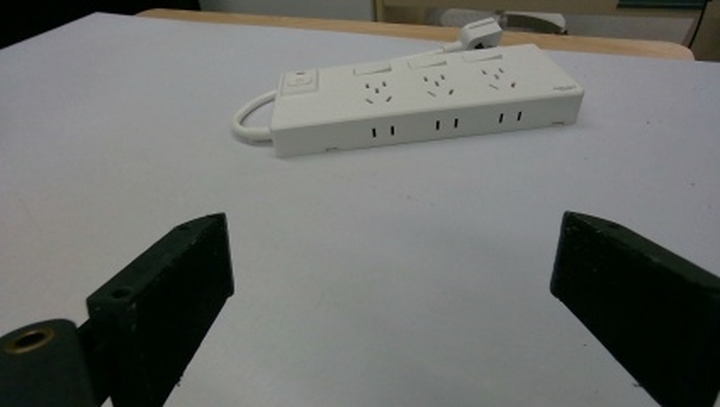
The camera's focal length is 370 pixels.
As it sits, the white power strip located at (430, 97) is 26 mm tall.
